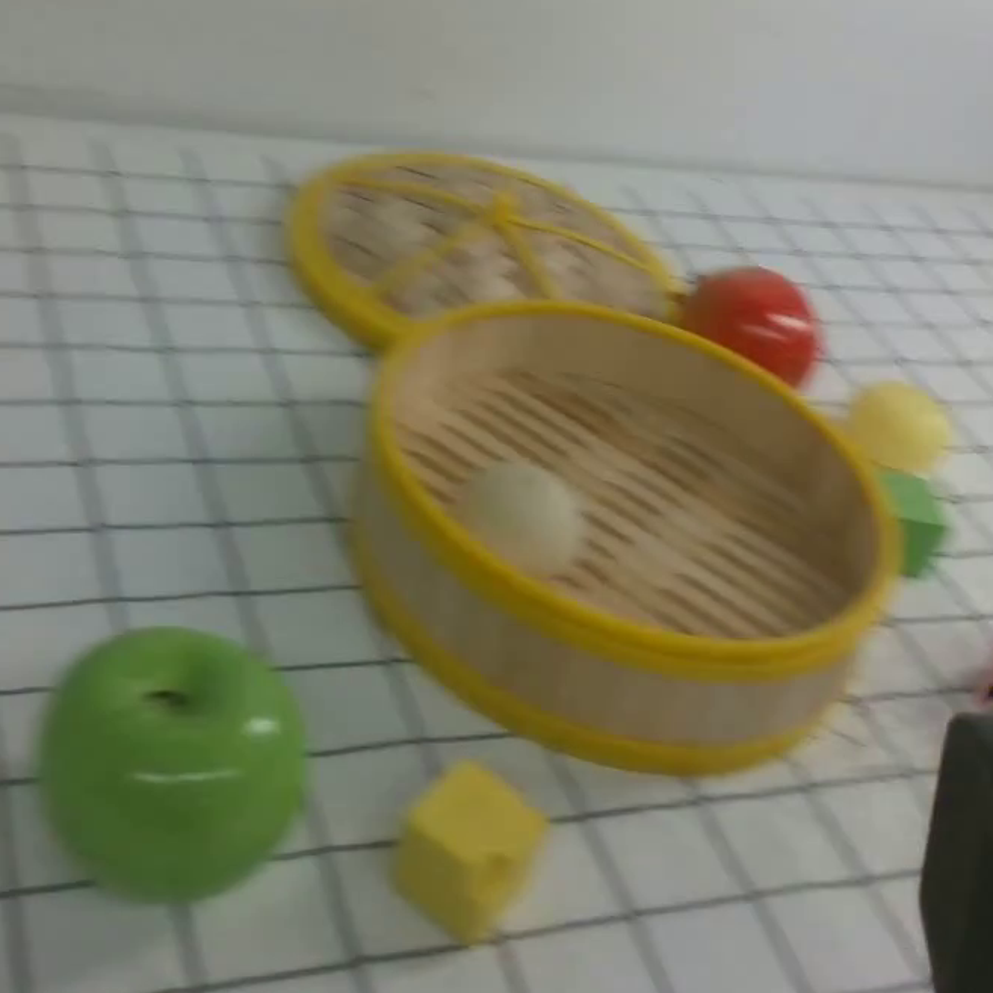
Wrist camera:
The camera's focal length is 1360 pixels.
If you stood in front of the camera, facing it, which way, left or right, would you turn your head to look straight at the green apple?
right

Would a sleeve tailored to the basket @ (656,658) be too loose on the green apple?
yes

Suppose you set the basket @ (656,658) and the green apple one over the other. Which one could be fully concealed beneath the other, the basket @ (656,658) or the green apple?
the green apple

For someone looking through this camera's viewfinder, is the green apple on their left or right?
left

